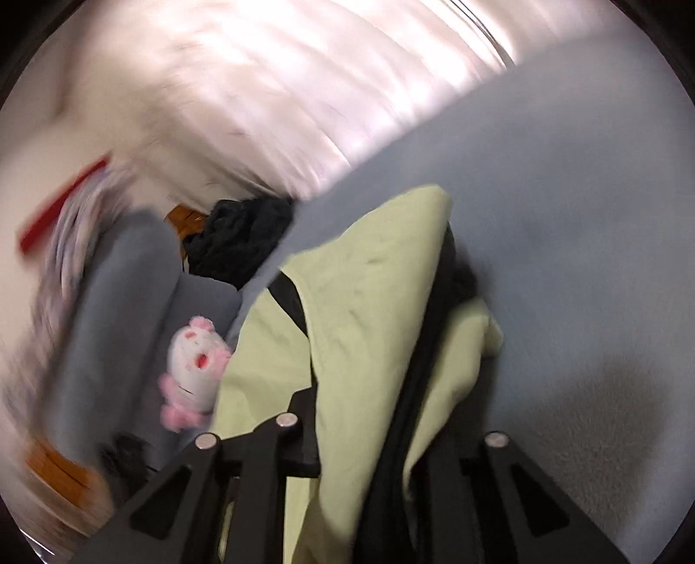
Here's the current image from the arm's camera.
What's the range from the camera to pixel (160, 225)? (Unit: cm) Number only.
50.3

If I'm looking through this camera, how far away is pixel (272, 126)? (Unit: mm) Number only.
794

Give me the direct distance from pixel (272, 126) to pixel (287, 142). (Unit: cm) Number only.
8.9

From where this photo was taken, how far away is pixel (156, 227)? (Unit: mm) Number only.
492

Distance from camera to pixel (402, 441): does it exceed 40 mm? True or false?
True

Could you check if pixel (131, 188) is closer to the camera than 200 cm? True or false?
True

